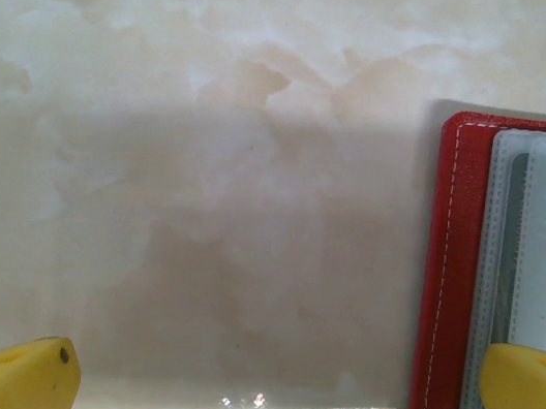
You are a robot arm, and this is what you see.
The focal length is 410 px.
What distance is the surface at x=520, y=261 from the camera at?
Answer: about 10.4 cm
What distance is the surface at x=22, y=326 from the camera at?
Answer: about 11.1 cm
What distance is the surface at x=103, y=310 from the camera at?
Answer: about 11.1 cm
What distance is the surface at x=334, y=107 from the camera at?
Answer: about 10.9 cm
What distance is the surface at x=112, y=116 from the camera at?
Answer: about 10.9 cm
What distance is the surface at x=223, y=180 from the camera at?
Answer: about 10.9 cm
